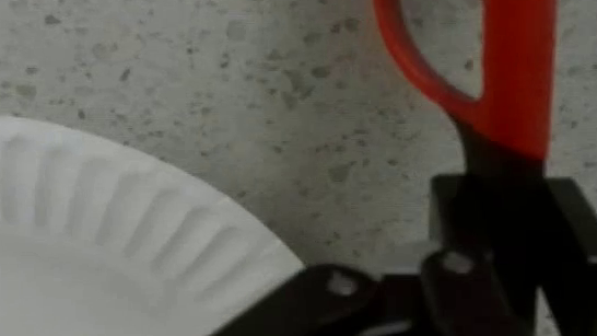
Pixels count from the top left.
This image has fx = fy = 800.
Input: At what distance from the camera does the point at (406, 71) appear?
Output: Around 0.186 m
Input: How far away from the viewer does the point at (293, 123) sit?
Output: Around 0.206 m
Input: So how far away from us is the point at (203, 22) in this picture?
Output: Around 0.197 m
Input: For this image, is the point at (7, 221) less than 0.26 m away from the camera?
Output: Yes
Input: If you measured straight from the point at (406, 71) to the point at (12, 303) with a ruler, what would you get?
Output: Around 0.121 m
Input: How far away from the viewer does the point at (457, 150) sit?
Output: Around 0.208 m
